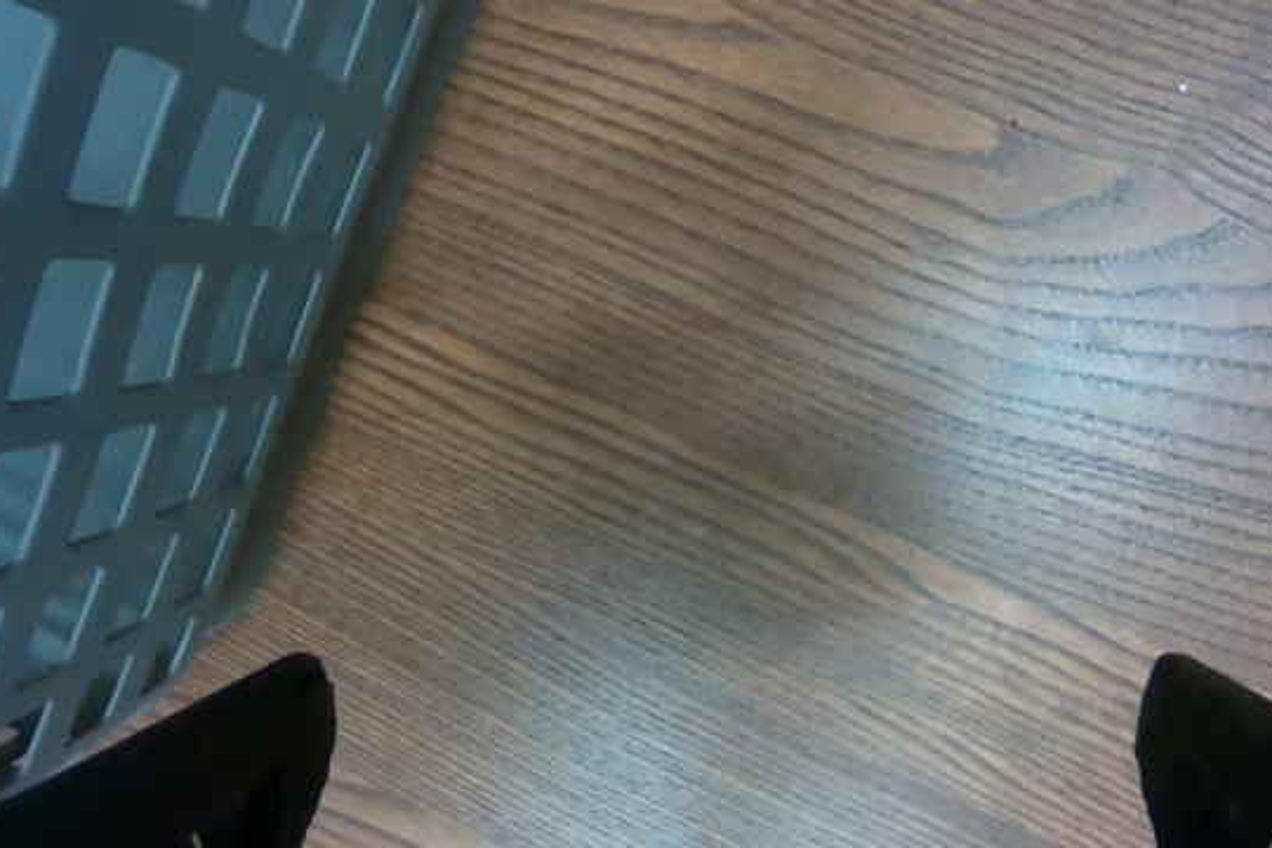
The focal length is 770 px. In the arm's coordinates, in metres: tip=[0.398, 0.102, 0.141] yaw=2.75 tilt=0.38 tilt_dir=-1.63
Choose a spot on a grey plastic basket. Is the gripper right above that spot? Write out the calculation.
Grey plastic basket: pixel (199, 128)
Going straight down, the gripper lands at: (783, 488)
Gap right in the picture ≈ -0.105 m
Gap up in the picture ≈ 0.085 m
Picture right, in the arm's axes = (cos(yaw), sin(yaw)) = (cos(2.75), sin(2.75)) = (-0.924, 0.382)
Picture up, in the arm's axes = (-sin(yaw), cos(yaw)) = (-0.382, -0.924)
Move = gap right × picture right + gap up × picture up = -0.105 × (-0.924, 0.382) + 0.085 × (-0.382, -0.924) = (0.065, -0.119) m
Target = tip + move = (0.398, 0.102) + (0.065, -0.119) = (0.463, -0.017) m
Length of the move = √(0.065² + (-0.119)²) = 0.136 m
Lined up (within 0.02 m)? 0.136 ≥ 0.02, so no
